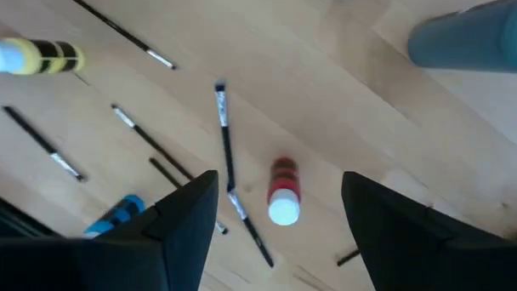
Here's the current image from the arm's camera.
Question: Which side of the fingers is the small yellow bottle on, and how far over, in cm? A rough figure will do.
Answer: left: 23 centimetres

Question: Along the viewing direction, how far away is the small yellow bottle, in cm? A rough figure will do.
Answer: 25 centimetres

Question: Using the camera on the wrist, should the hand be nudged up or down to point right at the small yellow bottle?
Answer: up

